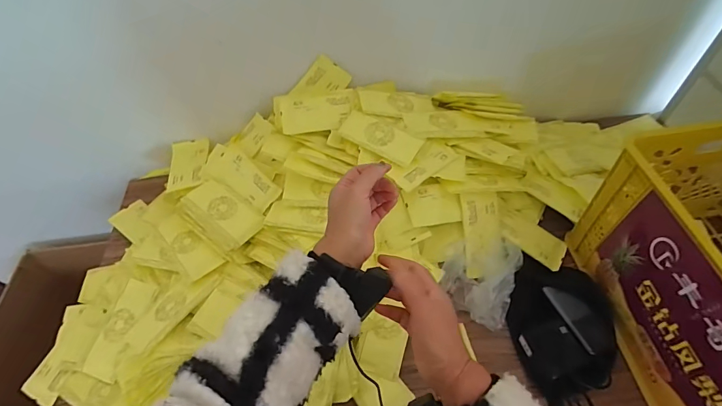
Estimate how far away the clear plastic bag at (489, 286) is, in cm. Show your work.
Edge pixels: (498, 238), (497, 330)
Real size ≈ 17.0 cm
Size in the image = √((498 - 497)² + (330 - 238)²) = 92 px
Focal length ≈ 370 px
Distance = focal length × real size / size in the image = 370 × 17.0 / 92 = 68.4 cm
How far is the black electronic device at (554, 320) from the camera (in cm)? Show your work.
Edge pixels: (561, 266), (561, 405)
Real size ≈ 25.0 cm
Size in the image = 405 - 266 = 139 px
Distance = focal length × real size / size in the image = 370 × 25.0 / 139 = 66.5 cm
